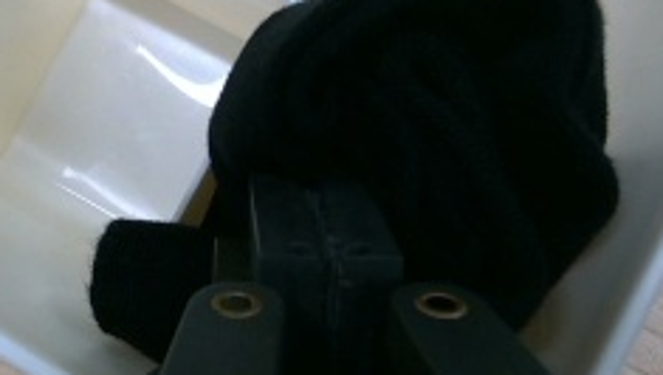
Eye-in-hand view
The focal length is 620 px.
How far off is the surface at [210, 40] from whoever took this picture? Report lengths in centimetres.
The surface at [210, 40] sits about 15.2 cm away.
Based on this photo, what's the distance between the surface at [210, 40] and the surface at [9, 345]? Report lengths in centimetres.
I get 9.6 cm.
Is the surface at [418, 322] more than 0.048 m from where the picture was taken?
yes
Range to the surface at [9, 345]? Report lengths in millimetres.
The surface at [9, 345] sits about 78 mm away.
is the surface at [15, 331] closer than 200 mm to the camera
yes
